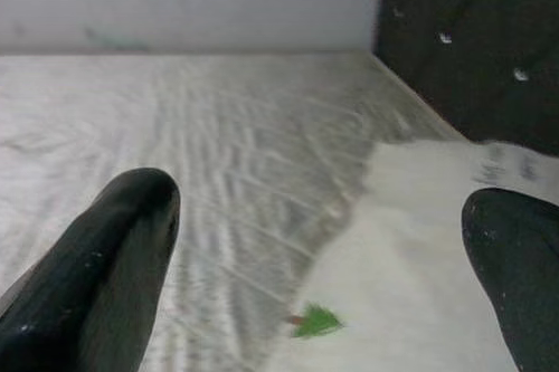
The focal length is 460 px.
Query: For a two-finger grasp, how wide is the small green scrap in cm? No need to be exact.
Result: 4cm
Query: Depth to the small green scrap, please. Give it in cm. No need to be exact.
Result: 39cm
